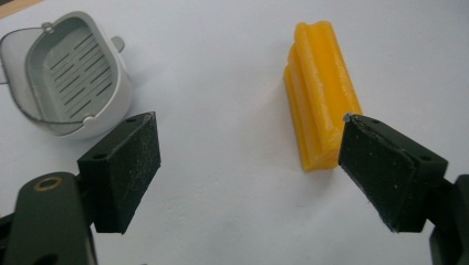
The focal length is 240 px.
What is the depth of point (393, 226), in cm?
7.5
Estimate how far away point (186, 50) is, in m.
0.274
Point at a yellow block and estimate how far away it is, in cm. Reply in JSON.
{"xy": [323, 99], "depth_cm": 16.3}
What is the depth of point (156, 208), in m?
0.205
